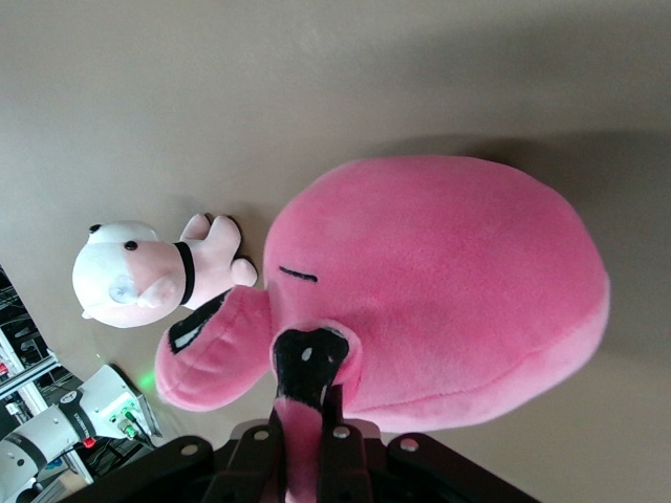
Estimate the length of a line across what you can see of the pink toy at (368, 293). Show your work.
Physical size ≈ 18.7 cm
Opposite edges: (225, 293), (608, 293)
Size in the image = 608 − 225 = 383 px
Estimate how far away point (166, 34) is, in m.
0.415
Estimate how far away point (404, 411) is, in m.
0.174
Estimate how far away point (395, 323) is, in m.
0.176
